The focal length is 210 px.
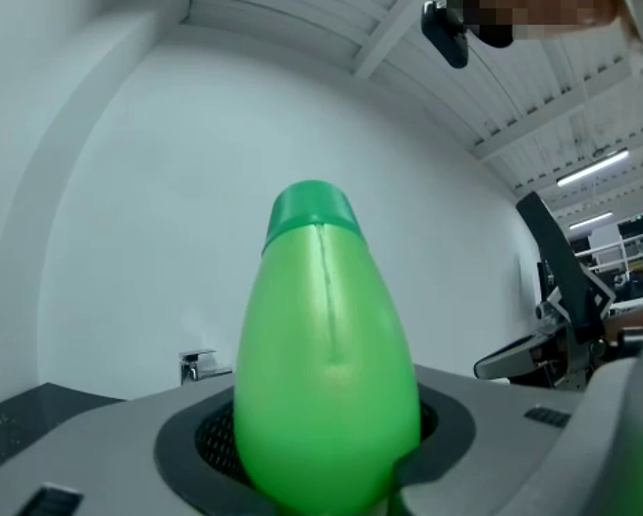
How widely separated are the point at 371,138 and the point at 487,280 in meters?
1.460

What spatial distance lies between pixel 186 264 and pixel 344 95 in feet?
4.486

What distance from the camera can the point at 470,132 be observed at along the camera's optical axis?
1.985 metres

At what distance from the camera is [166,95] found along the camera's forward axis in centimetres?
64.4

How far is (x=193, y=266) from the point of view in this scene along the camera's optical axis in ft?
1.934

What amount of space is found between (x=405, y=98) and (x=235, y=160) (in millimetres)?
1879

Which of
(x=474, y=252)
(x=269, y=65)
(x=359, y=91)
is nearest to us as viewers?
(x=269, y=65)

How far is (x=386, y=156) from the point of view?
1176 millimetres

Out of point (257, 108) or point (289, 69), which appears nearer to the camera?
point (257, 108)

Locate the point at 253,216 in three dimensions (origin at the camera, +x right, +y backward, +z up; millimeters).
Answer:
(-245, -717, 149)

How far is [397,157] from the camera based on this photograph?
1.228m

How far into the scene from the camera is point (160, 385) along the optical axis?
463mm

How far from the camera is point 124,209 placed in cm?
51.4

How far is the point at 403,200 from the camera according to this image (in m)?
1.138

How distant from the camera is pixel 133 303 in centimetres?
48.2

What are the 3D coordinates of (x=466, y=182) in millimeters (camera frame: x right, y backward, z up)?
(1407, -1726, 728)

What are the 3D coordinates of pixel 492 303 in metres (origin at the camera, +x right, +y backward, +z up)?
(1.461, -1.479, -0.387)

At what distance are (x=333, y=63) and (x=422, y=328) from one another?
6.248 ft

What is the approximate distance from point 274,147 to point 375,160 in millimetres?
597

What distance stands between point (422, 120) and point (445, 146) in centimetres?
34.3

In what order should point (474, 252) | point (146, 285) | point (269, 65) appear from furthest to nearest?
point (474, 252)
point (269, 65)
point (146, 285)

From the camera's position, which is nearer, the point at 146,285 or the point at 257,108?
the point at 146,285
